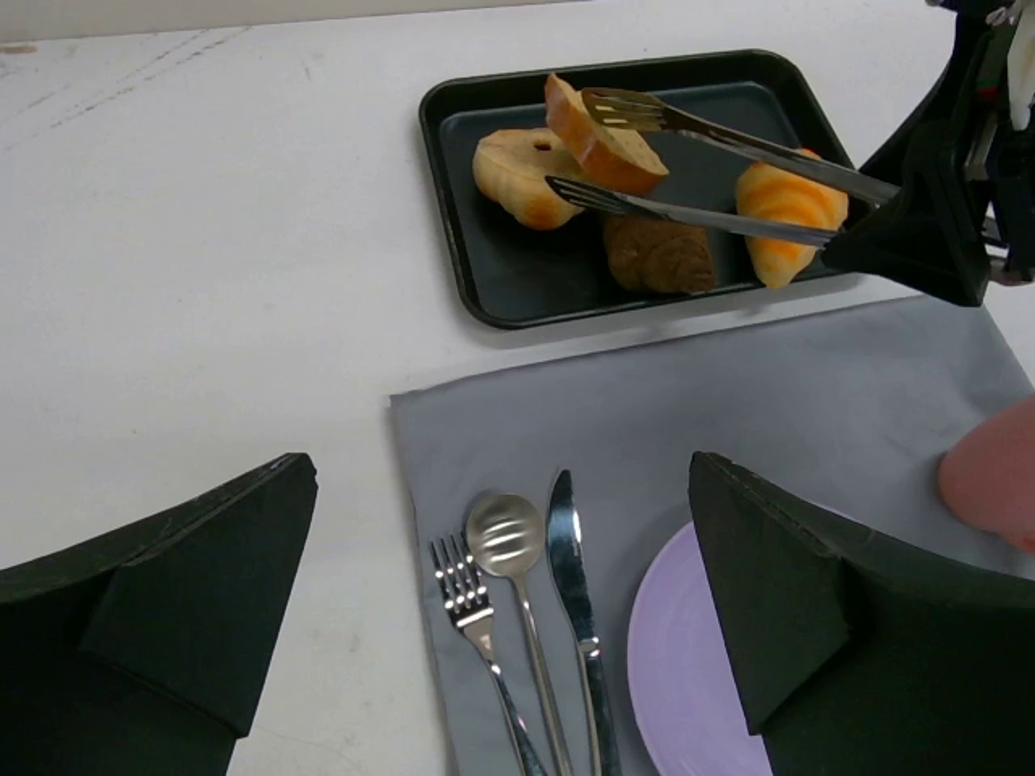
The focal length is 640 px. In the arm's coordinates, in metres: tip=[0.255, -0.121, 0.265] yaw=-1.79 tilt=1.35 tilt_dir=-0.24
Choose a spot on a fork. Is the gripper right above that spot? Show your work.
Fork: at (471, 607)
Going straight down, the gripper lands at: (483, 610)
Error right in the image: about -0.007 m
Error up in the image: about 0.001 m
Image right, in the arm's axes = (cos(yaw), sin(yaw)) = (cos(-1.79), sin(-1.79)) = (-0.217, -0.976)
Image up, in the arm's axes = (-sin(yaw), cos(yaw)) = (0.976, -0.217)
Move = error right * image right + error up * image up = -0.007 * (-0.217, -0.976) + 0.001 * (0.976, -0.217) = (0.002, 0.007) m
Goal = tip + move = (0.255, -0.121) + (0.002, 0.007) = (0.257, -0.114) m
Length of the move = sqrt(0.002^2 + 0.007^2) = 0.007 m
Lined up (within 0.02 m)? 0.007 < 0.02, so yes
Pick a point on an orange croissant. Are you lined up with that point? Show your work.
Orange croissant: at (791, 201)
Going straight down, the gripper lands at: (483, 610)
Error right in the image: about 0.215 m
Error up in the image: about 0.273 m
Image right, in the arm's axes = (cos(yaw), sin(yaw)) = (cos(-1.79), sin(-1.79)) = (-0.217, -0.976)
Image up, in the arm's axes = (-sin(yaw), cos(yaw)) = (0.976, -0.217)
Move = error right * image right + error up * image up = 0.215 * (-0.217, -0.976) + 0.273 * (0.976, -0.217) = (0.220, -0.269) m
Goal = tip + move = (0.255, -0.121) + (0.220, -0.269) = (0.475, -0.390) m
Length of the move = sqrt(0.220^2 + (-0.269)^2) = 0.348 m
Lined up (within 0.02 m)? 0.348 >= 0.02, so no
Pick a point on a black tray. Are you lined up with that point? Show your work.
Black tray: at (445, 212)
Going straight down, the gripper lands at: (483, 610)
Error right in the image: about -0.033 m
Error up in the image: about 0.274 m
Image right, in the arm's axes = (cos(yaw), sin(yaw)) = (cos(-1.79), sin(-1.79)) = (-0.217, -0.976)
Image up, in the arm's axes = (-sin(yaw), cos(yaw)) = (0.976, -0.217)
Move = error right * image right + error up * image up = -0.033 * (-0.217, -0.976) + 0.274 * (0.976, -0.217) = (0.275, -0.027) m
Goal = tip + move = (0.255, -0.121) + (0.275, -0.027) = (0.530, -0.148) m
Length of the move = sqrt(0.275^2 + (-0.027)^2) = 0.276 m
Lined up (within 0.02 m)? 0.276 >= 0.02, so no
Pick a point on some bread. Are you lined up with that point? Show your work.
Bread: at (602, 136)
Going straight down, the gripper lands at: (483, 610)
Error right in the image: about 0.068 m
Error up in the image: about 0.272 m
Image right, in the arm's axes = (cos(yaw), sin(yaw)) = (cos(-1.79), sin(-1.79)) = (-0.217, -0.976)
Image up, in the arm's axes = (-sin(yaw), cos(yaw)) = (0.976, -0.217)
Move = error right * image right + error up * image up = 0.068 * (-0.217, -0.976) + 0.272 * (0.976, -0.217) = (0.251, -0.125) m
Goal = tip + move = (0.255, -0.121) + (0.251, -0.125) = (0.506, -0.246) m
Length of the move = sqrt(0.251^2 + (-0.125)^2) = 0.280 m
Lined up (within 0.02 m)? 0.280 >= 0.02, so no
